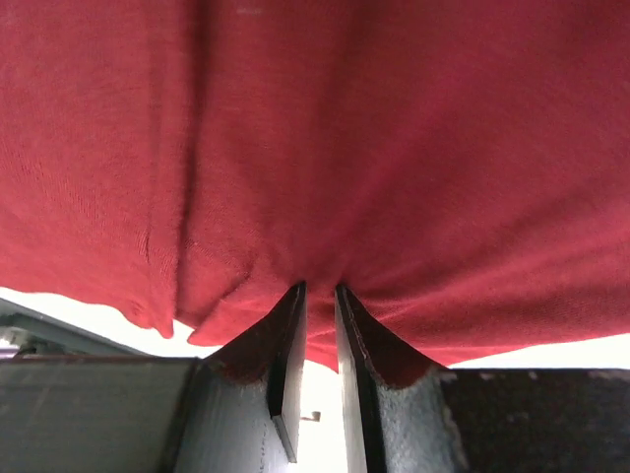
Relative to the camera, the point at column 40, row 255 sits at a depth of 17 cm.
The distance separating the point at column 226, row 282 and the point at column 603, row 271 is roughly 14 cm.
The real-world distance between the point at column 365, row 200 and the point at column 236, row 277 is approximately 7 cm.
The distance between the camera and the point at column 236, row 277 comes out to 16 cm.
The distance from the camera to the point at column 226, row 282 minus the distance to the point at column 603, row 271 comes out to 4 cm.
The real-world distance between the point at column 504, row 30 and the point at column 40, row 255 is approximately 19 cm.
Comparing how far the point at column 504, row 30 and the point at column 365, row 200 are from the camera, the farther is the point at column 365, row 200.
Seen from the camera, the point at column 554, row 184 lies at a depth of 10 cm.
